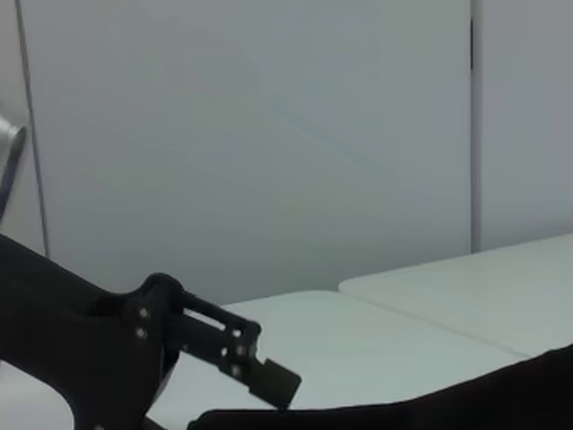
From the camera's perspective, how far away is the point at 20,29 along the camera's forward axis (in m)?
0.845

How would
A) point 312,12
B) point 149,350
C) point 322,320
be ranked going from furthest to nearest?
point 312,12 > point 322,320 > point 149,350

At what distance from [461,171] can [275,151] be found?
0.191 meters

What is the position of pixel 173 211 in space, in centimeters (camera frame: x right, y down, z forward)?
(-10.1, -0.3, 90.9)

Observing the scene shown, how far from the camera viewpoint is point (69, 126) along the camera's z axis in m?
0.868

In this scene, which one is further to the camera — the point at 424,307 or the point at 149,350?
the point at 424,307

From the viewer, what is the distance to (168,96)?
883 mm

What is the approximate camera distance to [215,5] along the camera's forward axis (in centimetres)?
87.6

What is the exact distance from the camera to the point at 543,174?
1.017 m

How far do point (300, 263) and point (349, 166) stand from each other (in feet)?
0.334

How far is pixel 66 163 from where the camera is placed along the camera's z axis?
0.875 metres

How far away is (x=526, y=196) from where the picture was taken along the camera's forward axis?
1016 mm

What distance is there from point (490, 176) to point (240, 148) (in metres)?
0.256

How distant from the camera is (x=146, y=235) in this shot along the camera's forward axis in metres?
0.906

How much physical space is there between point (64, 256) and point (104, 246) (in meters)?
0.036

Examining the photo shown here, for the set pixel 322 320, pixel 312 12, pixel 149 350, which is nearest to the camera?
pixel 149 350

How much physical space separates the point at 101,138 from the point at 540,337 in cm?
41.1

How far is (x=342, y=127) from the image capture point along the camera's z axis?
936mm

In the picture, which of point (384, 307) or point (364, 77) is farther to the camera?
point (364, 77)

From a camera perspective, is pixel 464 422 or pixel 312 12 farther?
pixel 312 12

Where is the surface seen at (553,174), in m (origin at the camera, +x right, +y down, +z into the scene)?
(0.267, -0.040, 1.021)

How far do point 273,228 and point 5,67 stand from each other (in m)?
0.272

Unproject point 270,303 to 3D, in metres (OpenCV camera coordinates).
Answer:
(-0.013, 0.071, 0.811)
